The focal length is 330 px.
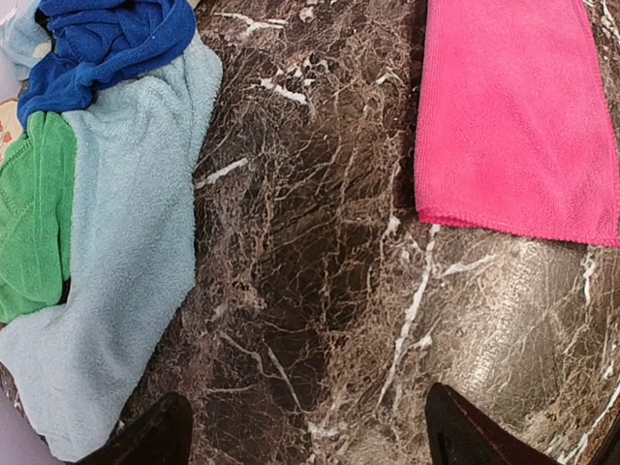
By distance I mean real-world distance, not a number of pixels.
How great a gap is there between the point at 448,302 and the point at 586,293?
9.8cm

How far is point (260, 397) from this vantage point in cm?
19.6

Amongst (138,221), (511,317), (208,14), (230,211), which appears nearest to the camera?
(511,317)

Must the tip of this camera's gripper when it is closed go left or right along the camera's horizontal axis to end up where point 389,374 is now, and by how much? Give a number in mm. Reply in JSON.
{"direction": "right", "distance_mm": 50}

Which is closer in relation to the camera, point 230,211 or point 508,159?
point 508,159

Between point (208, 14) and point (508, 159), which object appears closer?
point (508, 159)

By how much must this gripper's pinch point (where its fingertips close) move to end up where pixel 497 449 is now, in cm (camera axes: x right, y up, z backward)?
(4.0, 0.7, 3.9)

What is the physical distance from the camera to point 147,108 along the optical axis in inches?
7.63

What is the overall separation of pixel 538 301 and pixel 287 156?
0.181 meters

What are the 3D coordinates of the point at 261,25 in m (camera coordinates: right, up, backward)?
(-0.031, 0.160, -0.220)

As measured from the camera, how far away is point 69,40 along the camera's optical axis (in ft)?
0.661

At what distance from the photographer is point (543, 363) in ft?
0.513

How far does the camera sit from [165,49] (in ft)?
0.623

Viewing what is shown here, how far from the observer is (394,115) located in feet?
0.628

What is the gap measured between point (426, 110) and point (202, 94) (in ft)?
0.471

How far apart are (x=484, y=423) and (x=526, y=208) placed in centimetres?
14.4

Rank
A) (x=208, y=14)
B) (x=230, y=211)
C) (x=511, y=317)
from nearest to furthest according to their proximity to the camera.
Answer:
(x=511, y=317) < (x=230, y=211) < (x=208, y=14)

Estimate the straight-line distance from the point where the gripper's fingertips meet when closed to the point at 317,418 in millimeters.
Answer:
113

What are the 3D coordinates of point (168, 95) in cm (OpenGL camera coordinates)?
(-8.9, 9.2, -19.6)

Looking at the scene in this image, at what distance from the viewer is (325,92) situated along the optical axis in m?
0.203

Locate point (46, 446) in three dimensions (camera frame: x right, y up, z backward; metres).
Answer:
(-0.304, -0.254, -0.257)

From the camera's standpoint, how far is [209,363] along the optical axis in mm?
206

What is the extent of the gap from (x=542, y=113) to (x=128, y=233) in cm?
27.6

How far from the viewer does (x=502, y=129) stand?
0.170m

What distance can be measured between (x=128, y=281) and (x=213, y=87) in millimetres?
140

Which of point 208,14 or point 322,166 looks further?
point 208,14

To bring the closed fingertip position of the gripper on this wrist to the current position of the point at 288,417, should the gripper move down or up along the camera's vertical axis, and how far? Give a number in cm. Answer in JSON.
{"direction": "down", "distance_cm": 6.3}
